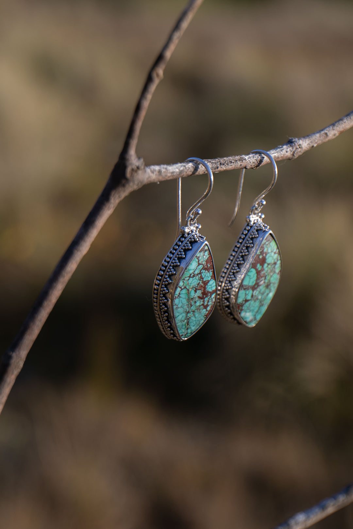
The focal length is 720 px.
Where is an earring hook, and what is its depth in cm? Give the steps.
Location: (195, 206)
Opposite edges: (176, 239), (204, 160)
Apparent size = √((204 − 176)² + (239 − 160)²) = 84 px
True size ≈ 2.2 cm
Distance = focal length × true size ÷ apparent size = 720 × 2.2 ÷ 84 = 18.9 cm
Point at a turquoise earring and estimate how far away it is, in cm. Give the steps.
Location: (186, 275)
Opposite edges: (178, 340), (200, 159)
Apparent size = √((200 − 178)² + (340 − 159)²) = 182 px
True size ≈ 4.6 cm
Distance = focal length × true size ÷ apparent size = 720 × 4.6 ÷ 182 = 18.2 cm
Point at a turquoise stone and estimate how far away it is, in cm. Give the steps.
Location: (195, 294)
Opposite edges: (183, 338), (207, 245)
Apparent size = √((207 − 183)² + (338 − 245)²) = 96 px
True size ≈ 2.5 cm
Distance = focal length × true size ÷ apparent size = 720 × 2.5 ÷ 96 = 18.8 cm
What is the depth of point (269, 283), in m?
0.203
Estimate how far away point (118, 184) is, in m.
0.138
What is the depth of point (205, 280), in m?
0.186
